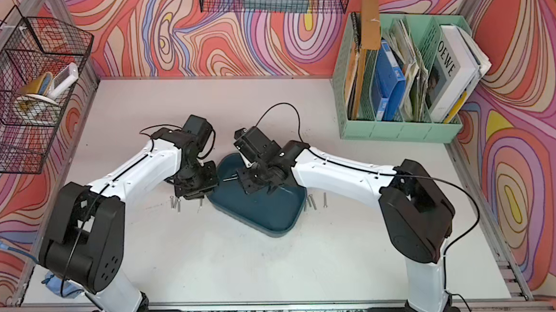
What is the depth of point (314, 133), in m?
1.079
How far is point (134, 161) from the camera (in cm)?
56.1
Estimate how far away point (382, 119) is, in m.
1.024
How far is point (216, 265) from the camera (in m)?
0.844
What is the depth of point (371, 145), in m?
1.061
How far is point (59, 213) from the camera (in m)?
0.467
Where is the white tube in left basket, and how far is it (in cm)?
(63, 81), 75.6 cm
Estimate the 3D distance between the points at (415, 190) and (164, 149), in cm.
41.9
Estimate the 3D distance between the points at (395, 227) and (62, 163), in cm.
95.5
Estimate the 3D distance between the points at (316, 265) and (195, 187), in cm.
34.7
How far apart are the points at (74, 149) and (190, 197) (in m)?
0.494
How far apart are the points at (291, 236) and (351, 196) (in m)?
0.360
